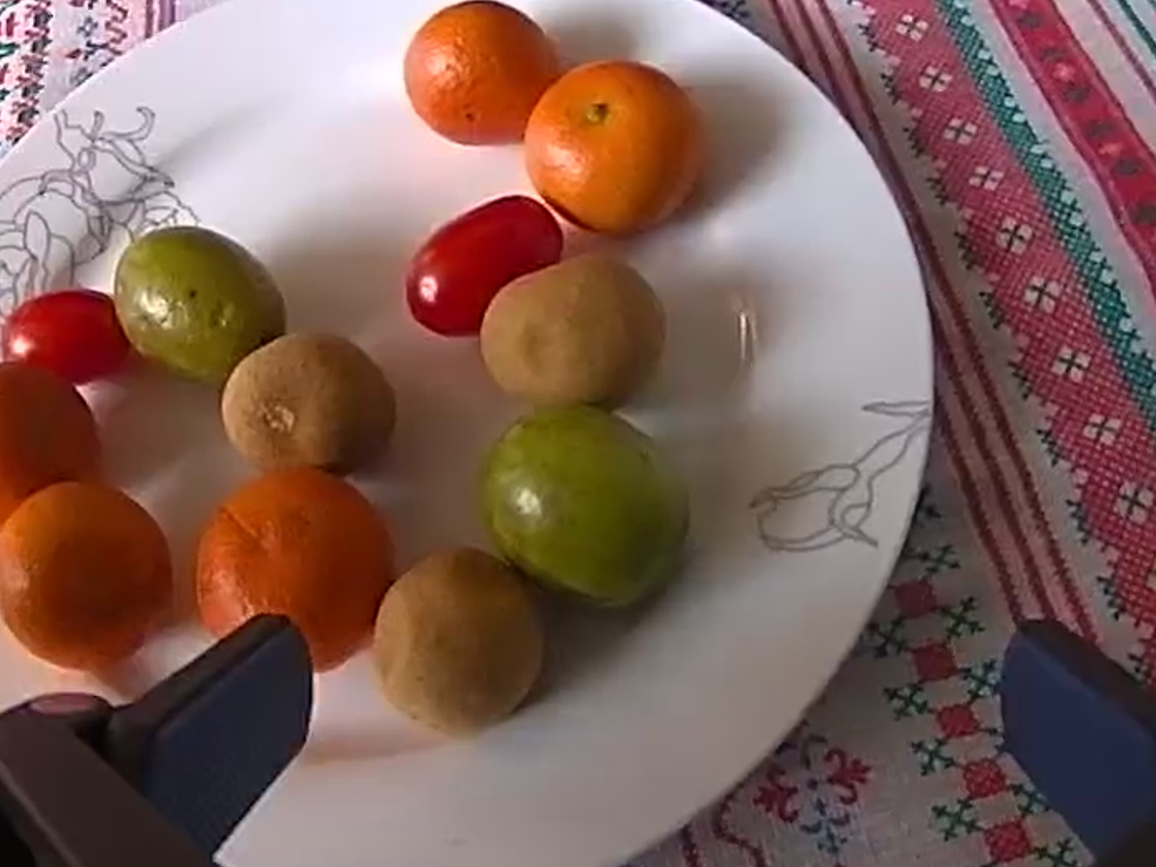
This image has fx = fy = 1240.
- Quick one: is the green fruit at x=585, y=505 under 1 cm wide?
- Nope.
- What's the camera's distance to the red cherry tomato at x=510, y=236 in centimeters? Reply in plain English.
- Along the camera's viewing axis, the red cherry tomato at x=510, y=236 is 22 cm out.
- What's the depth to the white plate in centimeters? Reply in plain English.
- Relative to the camera, the white plate sits at a depth of 26 cm.
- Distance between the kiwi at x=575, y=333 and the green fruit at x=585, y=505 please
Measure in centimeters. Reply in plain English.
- The straight-line distance between the kiwi at x=575, y=333 and the green fruit at x=585, y=505 is 3 cm.
